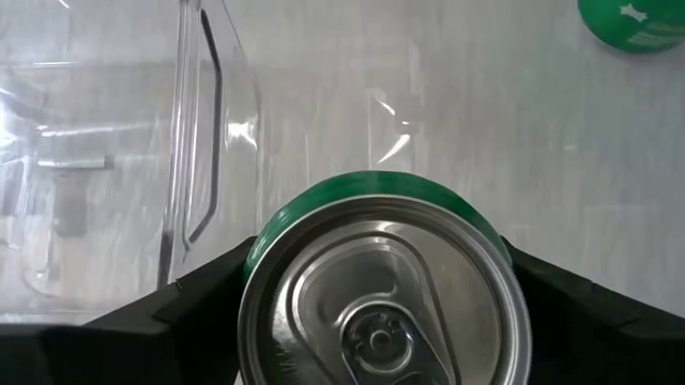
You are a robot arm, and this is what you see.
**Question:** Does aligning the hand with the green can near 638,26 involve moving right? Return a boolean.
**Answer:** true

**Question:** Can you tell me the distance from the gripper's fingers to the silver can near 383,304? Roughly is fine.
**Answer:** 4 cm

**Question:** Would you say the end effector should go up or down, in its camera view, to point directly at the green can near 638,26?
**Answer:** up

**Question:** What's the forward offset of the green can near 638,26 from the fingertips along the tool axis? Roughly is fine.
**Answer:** 9 cm

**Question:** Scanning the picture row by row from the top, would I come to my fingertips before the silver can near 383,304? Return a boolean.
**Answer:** true

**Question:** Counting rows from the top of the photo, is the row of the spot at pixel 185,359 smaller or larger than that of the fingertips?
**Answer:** larger

